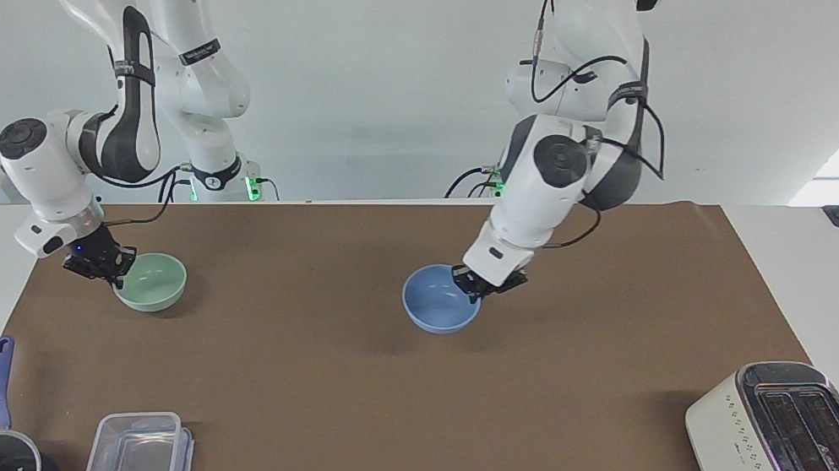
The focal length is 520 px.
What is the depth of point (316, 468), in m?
0.878
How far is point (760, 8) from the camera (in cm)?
152.9
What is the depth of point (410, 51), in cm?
158.9
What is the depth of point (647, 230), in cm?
121.3
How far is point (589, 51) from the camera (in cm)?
74.0
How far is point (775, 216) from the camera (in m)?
1.258
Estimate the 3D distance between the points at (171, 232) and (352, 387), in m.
0.572
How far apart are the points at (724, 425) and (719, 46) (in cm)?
137.7
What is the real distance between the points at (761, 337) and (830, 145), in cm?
142.7
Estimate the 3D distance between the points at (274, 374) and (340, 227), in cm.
39.9
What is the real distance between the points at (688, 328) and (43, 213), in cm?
119.0
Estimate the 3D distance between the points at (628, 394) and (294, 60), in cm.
133.0
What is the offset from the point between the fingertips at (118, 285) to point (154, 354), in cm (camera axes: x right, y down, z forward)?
7.7, 13.3, -1.6
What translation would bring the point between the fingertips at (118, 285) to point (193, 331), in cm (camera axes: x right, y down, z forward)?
14.1, 9.0, 1.4
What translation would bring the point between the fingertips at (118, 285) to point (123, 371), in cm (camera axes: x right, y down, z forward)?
3.1, 16.3, -4.2
